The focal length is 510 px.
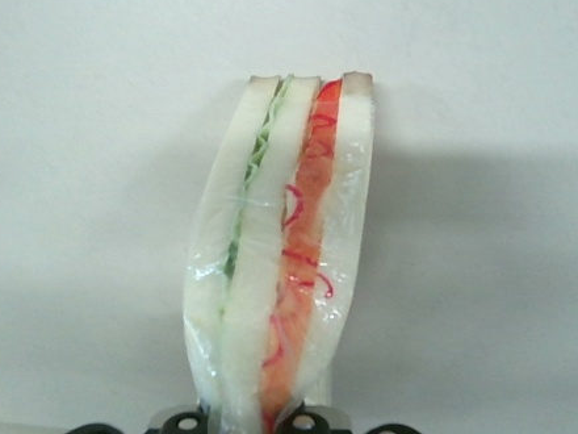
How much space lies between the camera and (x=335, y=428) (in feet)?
0.408

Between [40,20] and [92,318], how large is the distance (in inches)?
5.09

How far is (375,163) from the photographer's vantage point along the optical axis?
0.209 m

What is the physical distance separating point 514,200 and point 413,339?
7.6cm

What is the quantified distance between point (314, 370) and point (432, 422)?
151 mm

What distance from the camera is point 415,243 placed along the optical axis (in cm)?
21.8

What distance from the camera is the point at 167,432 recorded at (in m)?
0.115

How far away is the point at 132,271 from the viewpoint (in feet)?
0.750

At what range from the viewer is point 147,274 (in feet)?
0.750

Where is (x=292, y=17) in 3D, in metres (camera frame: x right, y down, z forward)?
(0.001, -0.076, 0.194)

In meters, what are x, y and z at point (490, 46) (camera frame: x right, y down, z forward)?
(0.077, -0.065, 0.193)

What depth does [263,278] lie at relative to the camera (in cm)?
12.8

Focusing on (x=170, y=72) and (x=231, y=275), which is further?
(x=170, y=72)

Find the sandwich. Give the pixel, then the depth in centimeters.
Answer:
(279, 274), 12.8 centimeters

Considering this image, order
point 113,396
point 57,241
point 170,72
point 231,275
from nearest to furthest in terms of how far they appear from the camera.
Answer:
point 231,275, point 170,72, point 57,241, point 113,396

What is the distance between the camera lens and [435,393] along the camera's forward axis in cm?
24.0

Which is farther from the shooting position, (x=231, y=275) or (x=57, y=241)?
(x=57, y=241)

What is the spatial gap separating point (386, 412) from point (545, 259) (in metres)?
0.103
